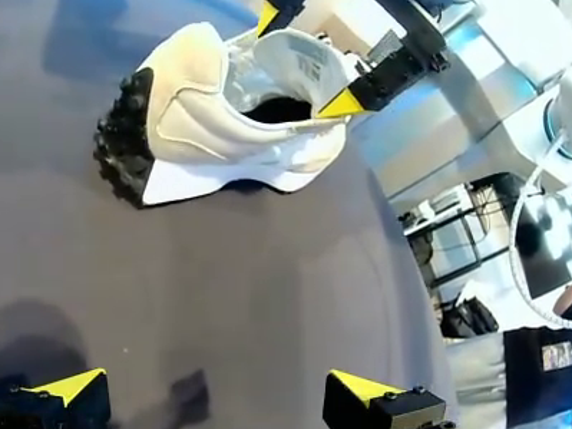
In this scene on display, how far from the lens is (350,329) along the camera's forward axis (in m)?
0.293

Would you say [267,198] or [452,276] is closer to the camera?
[267,198]

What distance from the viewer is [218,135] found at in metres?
0.179

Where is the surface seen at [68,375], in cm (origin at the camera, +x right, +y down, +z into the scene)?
(-11.6, 8.6, 11.5)

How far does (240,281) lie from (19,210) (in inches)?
6.67

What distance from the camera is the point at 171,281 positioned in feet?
0.619

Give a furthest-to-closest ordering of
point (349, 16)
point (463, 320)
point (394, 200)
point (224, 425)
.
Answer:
point (349, 16), point (463, 320), point (394, 200), point (224, 425)

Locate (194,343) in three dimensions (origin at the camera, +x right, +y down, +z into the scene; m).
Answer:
(-0.058, 0.084, 0.178)

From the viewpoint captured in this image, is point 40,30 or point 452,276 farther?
point 452,276

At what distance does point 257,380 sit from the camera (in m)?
0.195

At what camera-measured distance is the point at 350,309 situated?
308mm

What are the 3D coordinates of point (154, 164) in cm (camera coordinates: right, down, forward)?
(-8.3, -3.4, 18.0)

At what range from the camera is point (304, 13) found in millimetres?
2606

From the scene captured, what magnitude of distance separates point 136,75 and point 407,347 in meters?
0.420

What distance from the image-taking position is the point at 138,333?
0.512 ft

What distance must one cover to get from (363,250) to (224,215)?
204mm

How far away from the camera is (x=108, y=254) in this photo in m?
0.167

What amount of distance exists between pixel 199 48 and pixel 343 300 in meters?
0.262

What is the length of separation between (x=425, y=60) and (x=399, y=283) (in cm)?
32.8

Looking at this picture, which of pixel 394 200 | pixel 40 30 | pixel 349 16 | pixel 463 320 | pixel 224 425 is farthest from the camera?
pixel 349 16

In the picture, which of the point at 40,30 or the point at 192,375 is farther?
the point at 40,30

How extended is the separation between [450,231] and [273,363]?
2.700 m

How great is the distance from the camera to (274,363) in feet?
0.698
